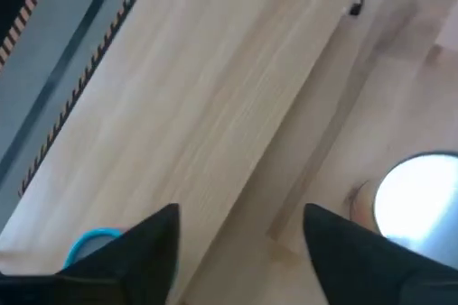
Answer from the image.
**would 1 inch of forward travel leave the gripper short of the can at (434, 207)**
yes

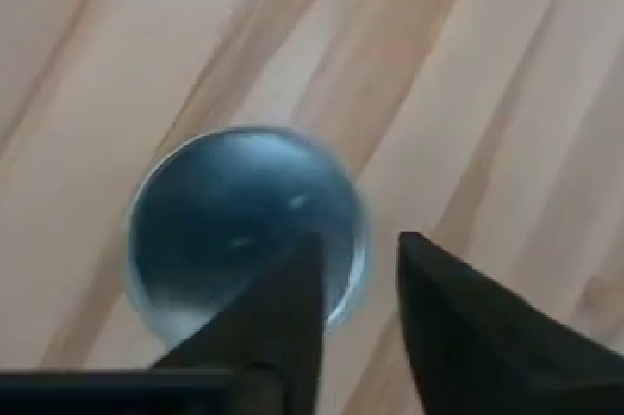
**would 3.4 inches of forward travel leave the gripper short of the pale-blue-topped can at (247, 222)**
no

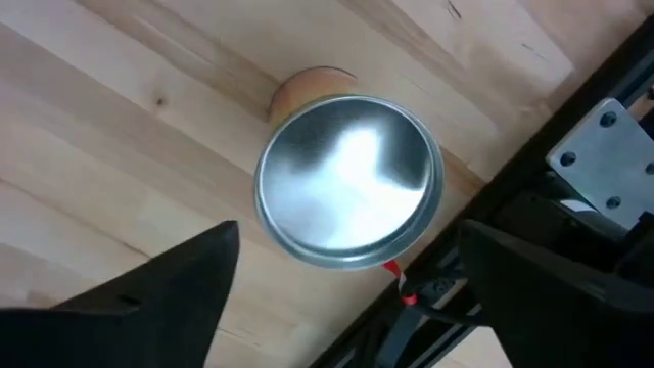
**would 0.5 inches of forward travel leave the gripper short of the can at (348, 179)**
yes

